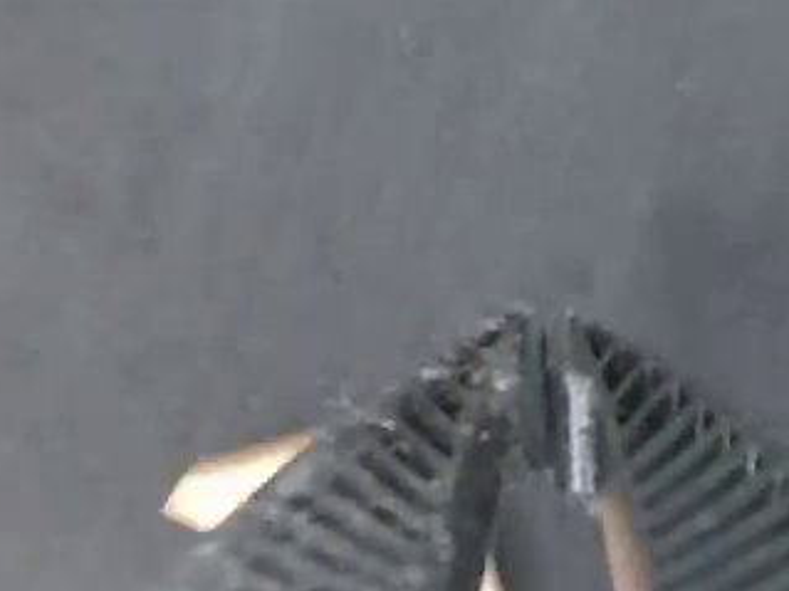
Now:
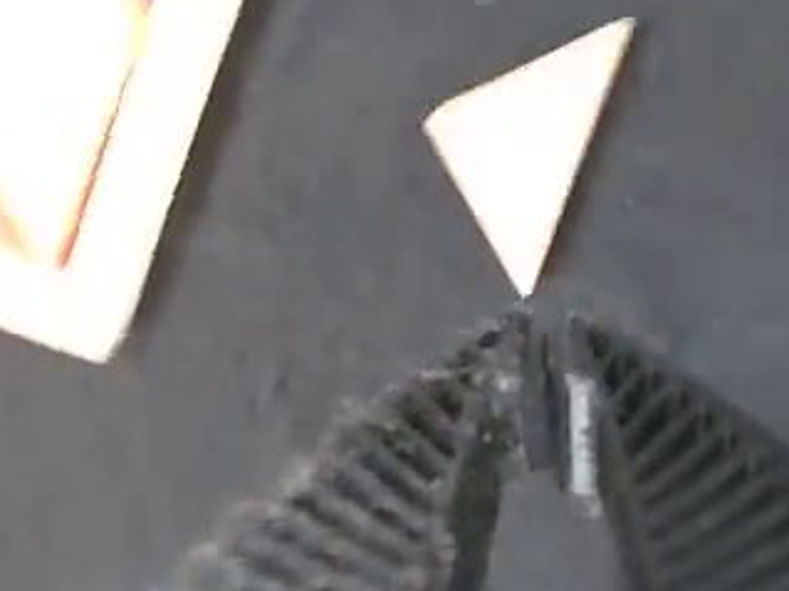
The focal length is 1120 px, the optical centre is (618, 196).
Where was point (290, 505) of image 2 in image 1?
on the gripper
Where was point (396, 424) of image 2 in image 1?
on the gripper
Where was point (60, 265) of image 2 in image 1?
out of view
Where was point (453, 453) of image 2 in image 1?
on the gripper
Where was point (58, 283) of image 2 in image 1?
out of view
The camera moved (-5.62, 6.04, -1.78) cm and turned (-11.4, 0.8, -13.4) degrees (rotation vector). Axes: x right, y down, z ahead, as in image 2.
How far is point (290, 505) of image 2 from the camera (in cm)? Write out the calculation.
Same point in image 1: it moves with the camera, so can't triangulate
Depth ≈ 10.0 cm
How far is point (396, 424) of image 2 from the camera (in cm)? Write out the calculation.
Same point in image 1: it moves with the camera, so can't triangulate
Depth ≈ 11.1 cm
